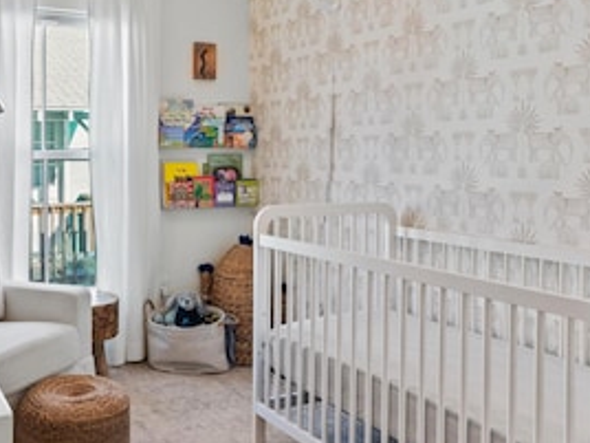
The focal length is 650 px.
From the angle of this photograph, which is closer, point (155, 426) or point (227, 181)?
point (155, 426)

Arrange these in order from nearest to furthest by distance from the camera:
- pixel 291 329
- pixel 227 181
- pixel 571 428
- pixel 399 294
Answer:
pixel 571 428 < pixel 399 294 < pixel 291 329 < pixel 227 181

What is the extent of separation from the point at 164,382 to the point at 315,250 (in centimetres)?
144

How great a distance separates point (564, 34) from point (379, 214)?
3.23ft

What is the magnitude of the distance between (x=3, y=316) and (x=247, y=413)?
3.87 ft

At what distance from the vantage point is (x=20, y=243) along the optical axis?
10.2 ft

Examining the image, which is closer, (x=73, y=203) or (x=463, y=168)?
(x=463, y=168)

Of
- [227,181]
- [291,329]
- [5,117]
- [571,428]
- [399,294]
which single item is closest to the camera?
[571,428]

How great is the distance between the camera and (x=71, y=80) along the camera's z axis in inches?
133

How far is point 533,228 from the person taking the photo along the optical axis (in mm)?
2545

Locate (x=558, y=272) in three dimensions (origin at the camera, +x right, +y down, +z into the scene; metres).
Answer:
(0.83, 0.15, 2.43)

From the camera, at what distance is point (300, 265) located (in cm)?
249

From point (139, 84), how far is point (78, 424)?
196 centimetres

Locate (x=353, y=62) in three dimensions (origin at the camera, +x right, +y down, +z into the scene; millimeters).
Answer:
(261, -773, 3227)

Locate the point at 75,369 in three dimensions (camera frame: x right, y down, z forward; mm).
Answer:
(-897, 604, 2590)

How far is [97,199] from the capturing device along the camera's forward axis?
344 centimetres

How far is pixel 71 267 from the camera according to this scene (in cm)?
346

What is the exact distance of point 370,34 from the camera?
10.2 ft

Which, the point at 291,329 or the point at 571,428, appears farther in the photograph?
the point at 291,329

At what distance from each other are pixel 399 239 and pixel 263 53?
4.98ft

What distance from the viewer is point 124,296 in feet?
11.6

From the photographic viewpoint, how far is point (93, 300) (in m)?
3.12

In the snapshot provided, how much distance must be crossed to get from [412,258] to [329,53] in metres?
1.13
